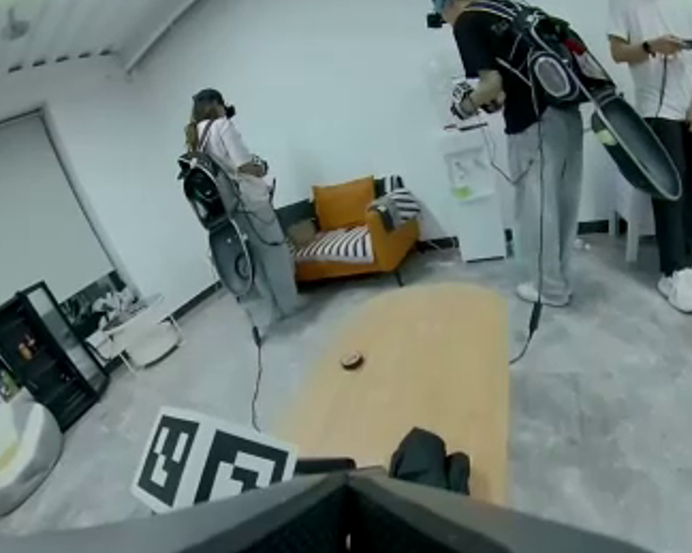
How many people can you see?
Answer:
You can see three people.
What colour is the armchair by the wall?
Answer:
Orange-brown
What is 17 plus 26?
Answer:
43
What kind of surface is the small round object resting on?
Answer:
A light wooden tabletop
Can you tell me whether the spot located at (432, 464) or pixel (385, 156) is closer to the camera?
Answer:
the spot located at (432, 464)
